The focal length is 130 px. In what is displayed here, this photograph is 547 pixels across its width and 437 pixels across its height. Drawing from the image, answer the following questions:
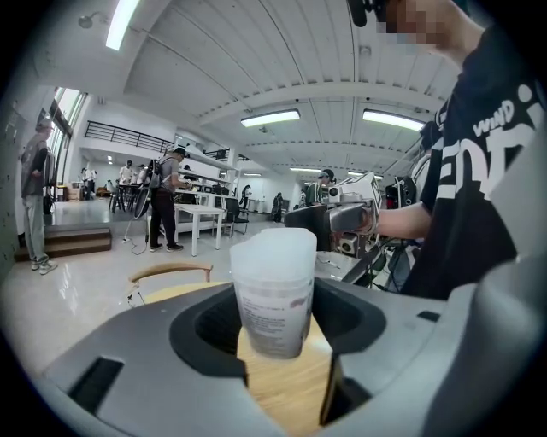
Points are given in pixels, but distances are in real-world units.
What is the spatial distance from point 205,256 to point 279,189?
427.2 centimetres

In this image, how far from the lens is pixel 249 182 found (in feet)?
18.368

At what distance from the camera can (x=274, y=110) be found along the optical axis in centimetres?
218.3

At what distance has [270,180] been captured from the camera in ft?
18.164

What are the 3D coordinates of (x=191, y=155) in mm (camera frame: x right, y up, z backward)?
(-1920, 1427, -2467)

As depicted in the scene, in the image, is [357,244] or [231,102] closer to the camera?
[357,244]

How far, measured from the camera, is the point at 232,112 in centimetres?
207.9

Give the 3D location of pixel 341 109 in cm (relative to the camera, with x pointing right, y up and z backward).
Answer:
(117.6, 196.8, -177.5)

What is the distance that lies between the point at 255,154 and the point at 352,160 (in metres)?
3.564

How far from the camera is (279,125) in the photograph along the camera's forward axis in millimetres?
2722

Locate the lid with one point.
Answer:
(275, 249)

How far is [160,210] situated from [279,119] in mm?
2503

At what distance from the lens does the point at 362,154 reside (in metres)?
3.216

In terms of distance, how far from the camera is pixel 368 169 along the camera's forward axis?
4.145 m

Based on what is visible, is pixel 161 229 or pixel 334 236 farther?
pixel 161 229

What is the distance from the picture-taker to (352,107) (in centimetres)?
164.1

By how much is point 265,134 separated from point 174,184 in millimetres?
2799

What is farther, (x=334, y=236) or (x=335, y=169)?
(x=335, y=169)
